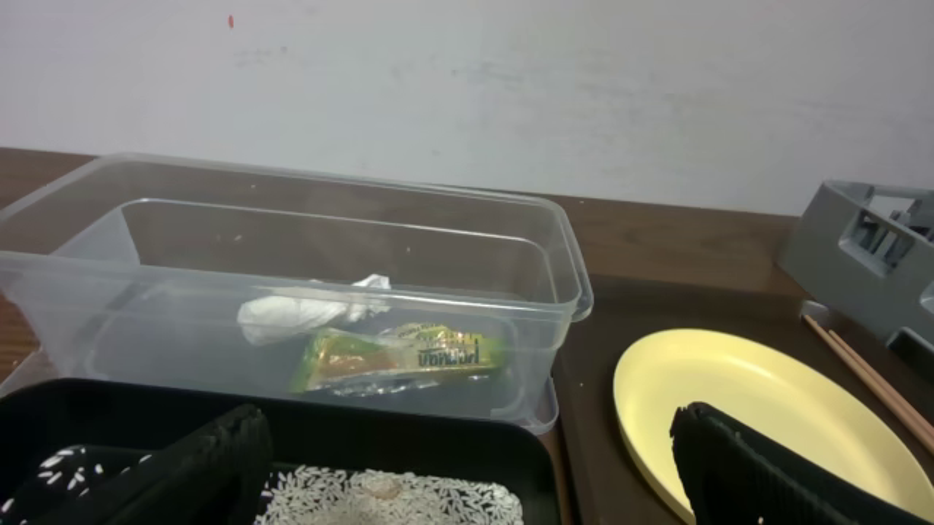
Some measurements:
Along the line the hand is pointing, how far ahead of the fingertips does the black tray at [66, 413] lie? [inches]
4.3 in

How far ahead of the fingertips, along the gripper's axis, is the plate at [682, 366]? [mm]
217 mm

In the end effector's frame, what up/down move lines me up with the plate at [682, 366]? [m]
0.156 m down

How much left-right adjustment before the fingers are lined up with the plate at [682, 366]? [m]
0.161 m to the right

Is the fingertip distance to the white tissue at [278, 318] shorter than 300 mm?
yes

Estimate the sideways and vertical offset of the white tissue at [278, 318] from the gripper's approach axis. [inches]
4.0 in to the left, 2.5 in down

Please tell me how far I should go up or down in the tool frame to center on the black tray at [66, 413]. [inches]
4.0 in down

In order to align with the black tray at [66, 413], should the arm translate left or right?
left

